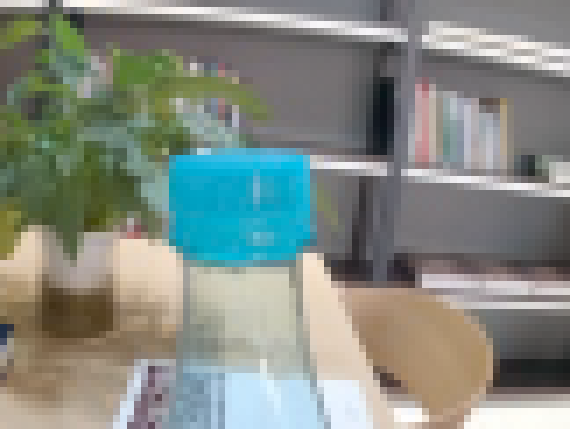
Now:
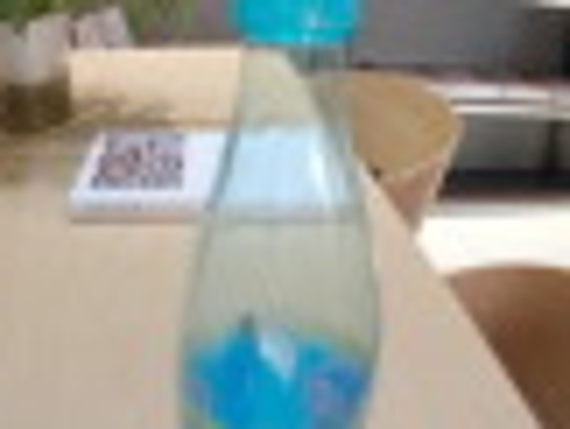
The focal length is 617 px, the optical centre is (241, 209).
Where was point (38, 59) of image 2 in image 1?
[85, 271]
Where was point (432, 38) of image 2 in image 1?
[472, 230]
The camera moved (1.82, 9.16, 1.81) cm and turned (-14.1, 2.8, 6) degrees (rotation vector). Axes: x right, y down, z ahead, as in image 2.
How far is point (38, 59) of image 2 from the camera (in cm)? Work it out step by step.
Match in image 1: (85, 271)
Lens distortion: too large to triangulate
Depth ≈ 67.5 cm
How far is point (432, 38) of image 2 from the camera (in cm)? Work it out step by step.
Match in image 1: (472, 230)
Lens distortion: too large to triangulate
Depth ≈ 221.7 cm
